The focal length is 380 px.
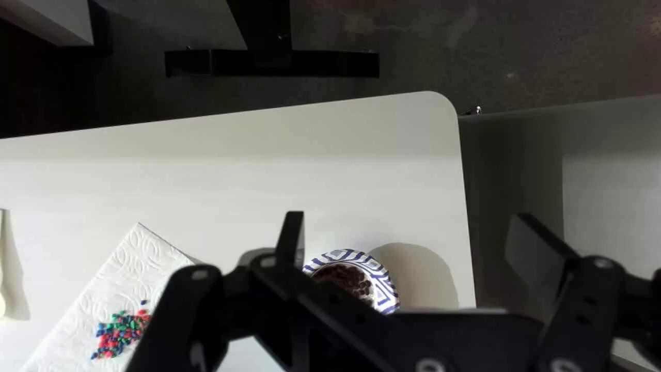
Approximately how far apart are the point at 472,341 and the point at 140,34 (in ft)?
4.42

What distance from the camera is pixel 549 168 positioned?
680 millimetres

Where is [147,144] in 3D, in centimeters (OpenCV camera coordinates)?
(-24.0, -5.5, 49.0)

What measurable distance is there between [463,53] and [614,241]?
2.832ft

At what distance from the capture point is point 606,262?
0.377 feet

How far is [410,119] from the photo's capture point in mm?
520

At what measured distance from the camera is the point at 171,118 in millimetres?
1194

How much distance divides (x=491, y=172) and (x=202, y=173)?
24.54 inches

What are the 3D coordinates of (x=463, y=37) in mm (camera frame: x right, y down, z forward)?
(431, -496, 1259)

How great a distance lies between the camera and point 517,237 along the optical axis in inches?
6.02

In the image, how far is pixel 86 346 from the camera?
1.653 feet

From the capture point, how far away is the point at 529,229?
0.467 ft

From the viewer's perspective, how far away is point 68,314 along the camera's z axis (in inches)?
19.66

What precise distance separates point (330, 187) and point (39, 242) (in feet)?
1.25

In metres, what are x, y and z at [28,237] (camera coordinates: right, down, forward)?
(-0.391, 0.065, 0.487)

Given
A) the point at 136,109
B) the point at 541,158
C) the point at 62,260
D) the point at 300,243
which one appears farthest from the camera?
the point at 136,109

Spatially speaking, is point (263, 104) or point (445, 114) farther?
point (263, 104)

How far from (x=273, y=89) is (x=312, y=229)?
0.81m

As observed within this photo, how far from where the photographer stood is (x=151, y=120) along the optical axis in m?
1.19

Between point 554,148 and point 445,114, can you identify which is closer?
point 445,114

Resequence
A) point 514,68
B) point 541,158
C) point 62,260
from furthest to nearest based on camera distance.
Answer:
point 514,68, point 541,158, point 62,260

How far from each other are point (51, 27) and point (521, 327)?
128.6 centimetres

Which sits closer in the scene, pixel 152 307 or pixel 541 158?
pixel 152 307
